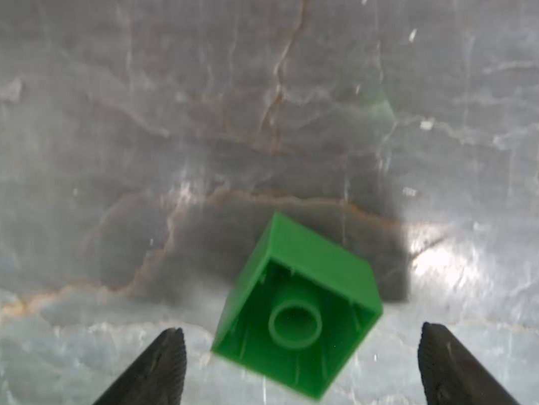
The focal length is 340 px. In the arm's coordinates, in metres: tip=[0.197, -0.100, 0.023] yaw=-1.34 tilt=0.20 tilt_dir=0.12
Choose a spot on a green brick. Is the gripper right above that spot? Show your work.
Green brick: at (296, 307)
Where the gripper would land: (302, 350)
Gap right in the image: about -0.002 m
Gap up in the image: about 0.015 m
Image right, in the arm's axes = (cos(yaw), sin(yaw)) = (cos(-1.34), sin(-1.34)) = (0.229, -0.973)
Image up, in the arm's axes = (-sin(yaw), cos(yaw)) = (0.973, 0.229)
Move = gap right * image right + gap up * image up = -0.002 * (0.229, -0.973) + 0.015 * (0.973, 0.229) = (0.014, 0.005) m
Goal = tip + move = (0.197, -0.100) + (0.014, 0.005) = (0.211, -0.095) m
Distance to move = sqrt(0.014^2 + 0.005^2) = 0.015 m
Lined up (within 0.02 m)? 0.015 < 0.02, so yes
